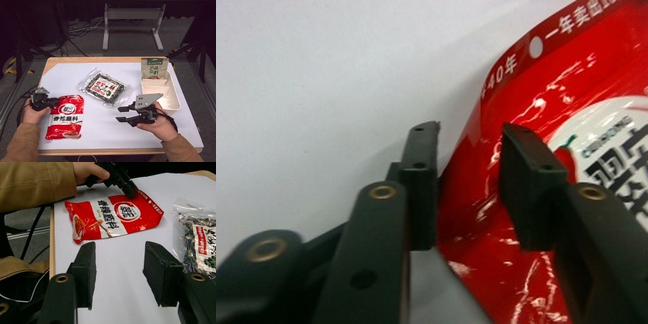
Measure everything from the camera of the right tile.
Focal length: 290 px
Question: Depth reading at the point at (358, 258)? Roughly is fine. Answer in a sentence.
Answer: The z-distance from the camera to the point at (358, 258) is 5 centimetres.

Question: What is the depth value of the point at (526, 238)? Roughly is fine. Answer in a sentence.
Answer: The point at (526, 238) appears at a camera distance of 8 centimetres.

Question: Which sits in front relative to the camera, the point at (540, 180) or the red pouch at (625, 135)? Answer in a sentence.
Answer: Looking at the point at (540, 180) and the red pouch at (625, 135), the camera sits closer to the point at (540, 180).

